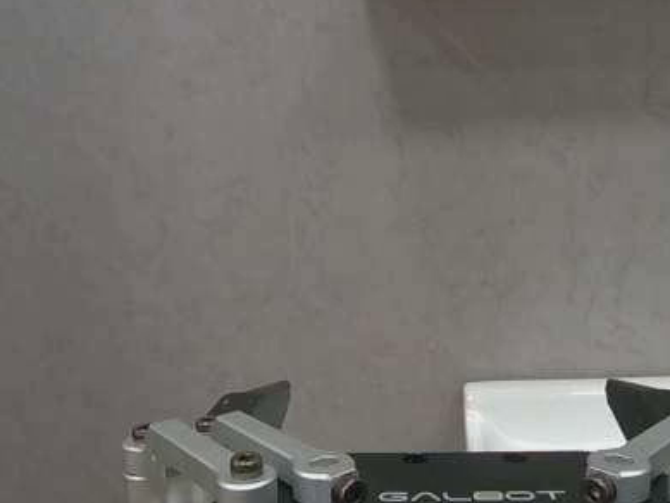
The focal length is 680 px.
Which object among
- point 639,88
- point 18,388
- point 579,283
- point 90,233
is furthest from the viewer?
point 18,388

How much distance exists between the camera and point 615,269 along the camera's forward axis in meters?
0.585

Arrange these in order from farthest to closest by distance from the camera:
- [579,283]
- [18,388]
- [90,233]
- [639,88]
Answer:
[18,388] > [90,233] > [579,283] > [639,88]

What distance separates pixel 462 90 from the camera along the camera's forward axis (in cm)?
56.0

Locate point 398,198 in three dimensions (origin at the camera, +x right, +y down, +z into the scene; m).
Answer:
(0.057, -0.047, 0.596)

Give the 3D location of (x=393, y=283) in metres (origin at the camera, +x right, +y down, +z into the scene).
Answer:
(0.055, 0.029, 0.619)

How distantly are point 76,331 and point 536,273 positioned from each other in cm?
43.7

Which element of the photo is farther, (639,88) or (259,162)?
(259,162)

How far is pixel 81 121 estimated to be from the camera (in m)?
0.617

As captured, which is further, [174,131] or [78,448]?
[78,448]

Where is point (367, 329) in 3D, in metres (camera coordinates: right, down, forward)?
(0.032, 0.073, 0.635)

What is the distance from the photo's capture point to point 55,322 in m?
0.677

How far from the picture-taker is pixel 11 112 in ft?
2.049

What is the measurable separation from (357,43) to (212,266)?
239mm

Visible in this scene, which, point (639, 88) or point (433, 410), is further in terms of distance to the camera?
point (433, 410)

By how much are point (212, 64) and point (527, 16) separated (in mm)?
267

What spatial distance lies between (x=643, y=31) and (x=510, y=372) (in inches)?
12.76

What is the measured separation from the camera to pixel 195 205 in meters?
0.625

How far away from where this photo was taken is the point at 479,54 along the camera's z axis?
550 millimetres

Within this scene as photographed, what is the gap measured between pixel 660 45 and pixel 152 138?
440 mm

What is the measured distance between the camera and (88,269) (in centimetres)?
65.7

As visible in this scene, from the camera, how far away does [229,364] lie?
0.666 m

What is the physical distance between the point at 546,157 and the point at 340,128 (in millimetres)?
180
